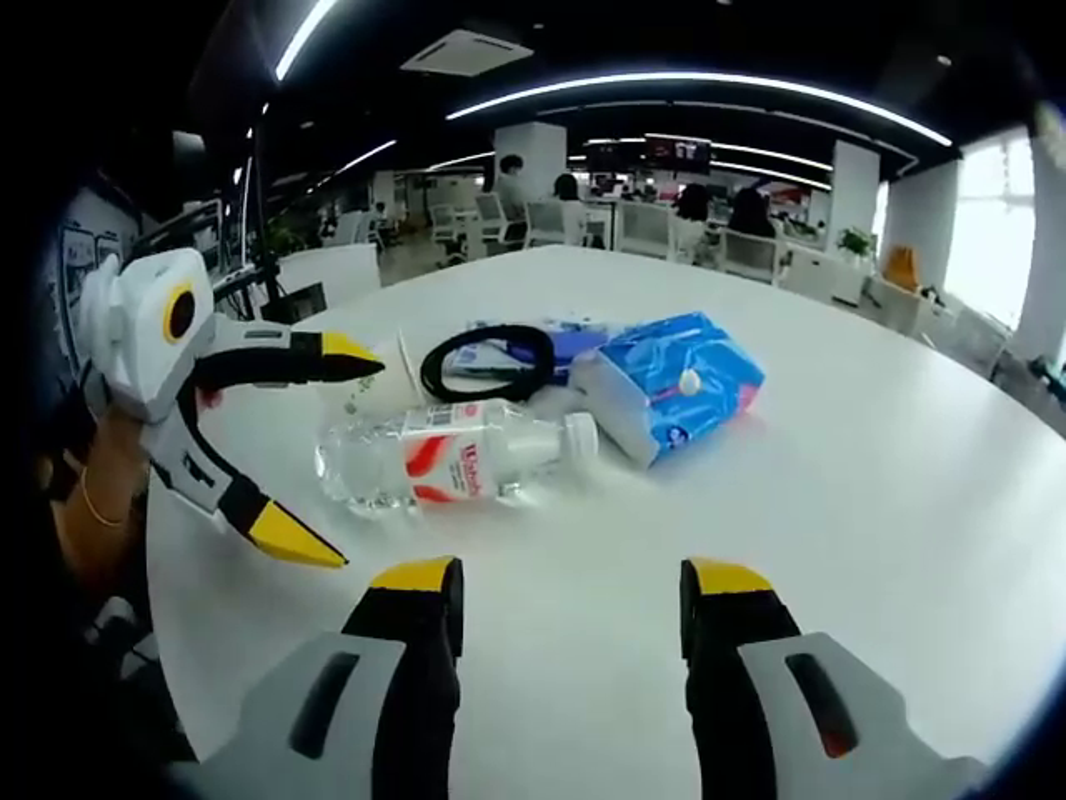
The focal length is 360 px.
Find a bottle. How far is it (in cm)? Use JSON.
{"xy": [463, 450], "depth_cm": 20.1}
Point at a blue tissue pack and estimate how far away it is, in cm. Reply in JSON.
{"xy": [672, 379], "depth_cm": 24.6}
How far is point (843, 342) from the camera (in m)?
0.50
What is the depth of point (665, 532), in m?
0.21
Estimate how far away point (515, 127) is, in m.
4.25
